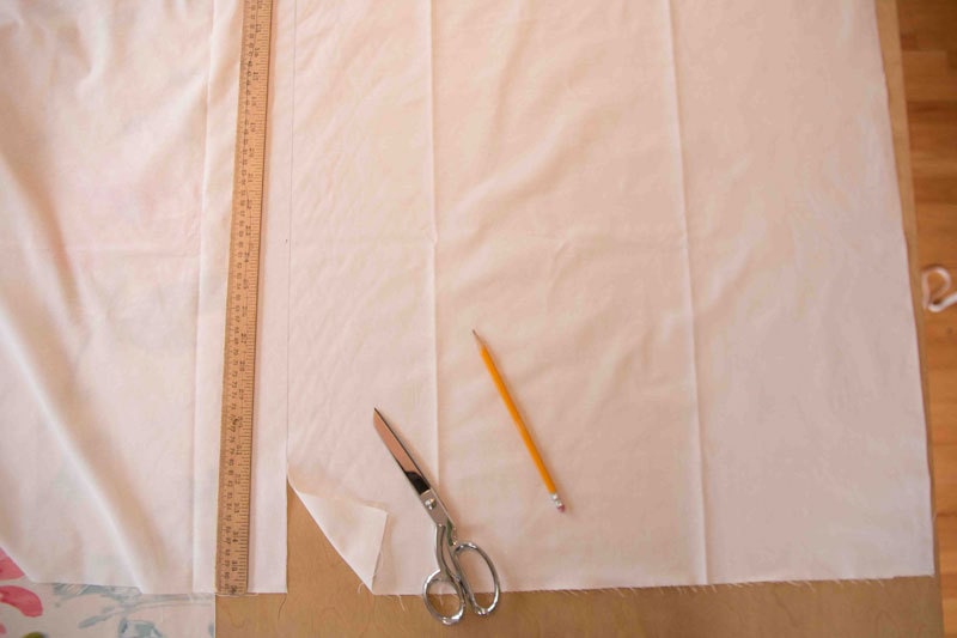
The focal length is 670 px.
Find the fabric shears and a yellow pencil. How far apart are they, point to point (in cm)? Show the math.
Fabric shears: pixel (442, 536), depth: about 60.8 cm
Yellow pencil: pixel (519, 424), depth: about 62.9 cm
Gap in the image plane: about 12.3 cm
Depth gap = 62.9 - 60.8 = 2.1 cm
Distance = sqrt(gap in the image plane^2 + depth gap^2) = sqrt(12.3^2 + 2.1^2) = 12.5 cm
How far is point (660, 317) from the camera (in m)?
0.649
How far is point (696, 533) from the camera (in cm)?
62.6
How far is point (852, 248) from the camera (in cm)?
65.6
